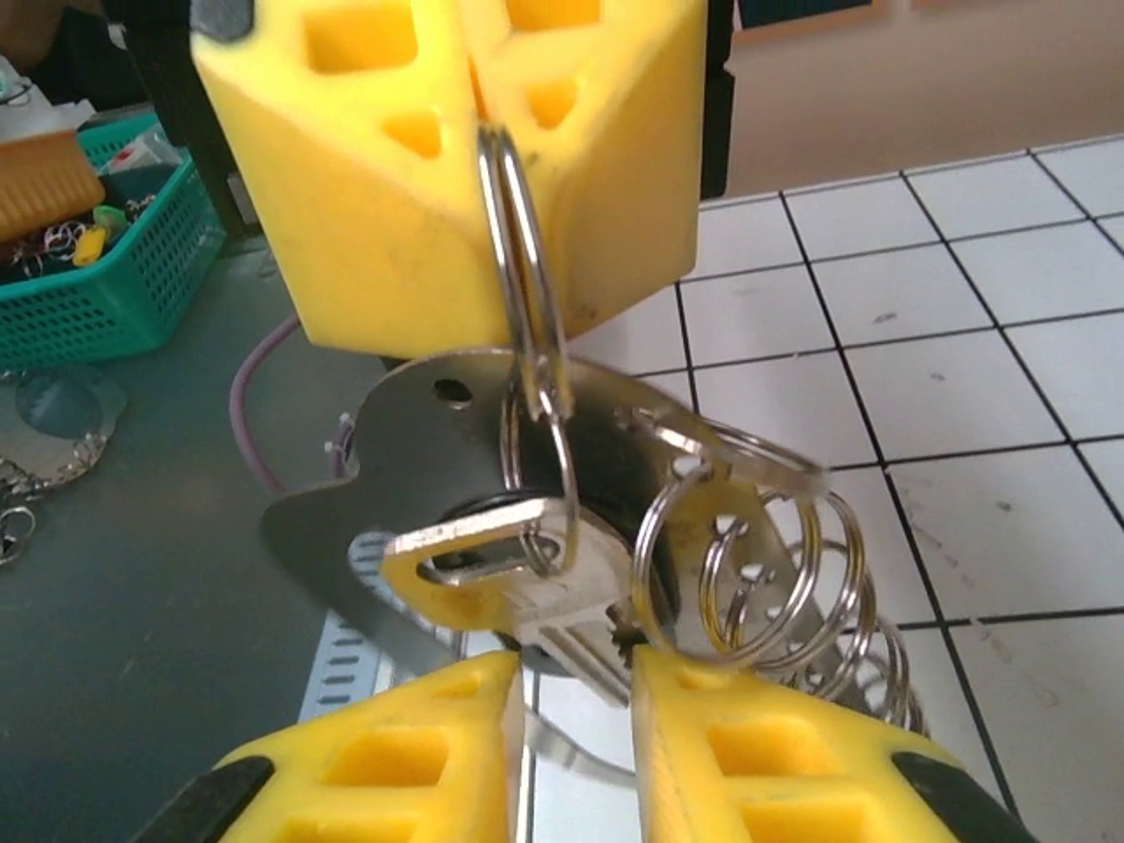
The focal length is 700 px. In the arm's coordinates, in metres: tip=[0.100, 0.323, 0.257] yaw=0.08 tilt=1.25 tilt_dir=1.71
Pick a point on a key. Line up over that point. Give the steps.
Key: at (466, 557)
Spot straight below the gripper: (576, 684)
Error right in the image ≈ -0.007 m
Error up in the image ≈ 0.002 m
Image right, in the arm's axes = (cos(yaw), sin(yaw)) = (cos(0.08), sin(0.08)) = (0.997, 0.080)
Image up, in the arm's axes = (-sin(yaw), cos(yaw)) = (-0.080, 0.997)
Move = error right × image right + error up × image up = -0.007 × (0.997, 0.080) + 0.002 × (-0.080, 0.997) = (-0.007, 0.001) m
New position = tip + move = (0.100, 0.323) + (-0.007, 0.001) = (0.093, 0.324) m
Length of the move = √((-0.007)² + 0.001²) = 0.007 m
Already lined up (within 0.02 m)? 0.007 < 0.02, so yes
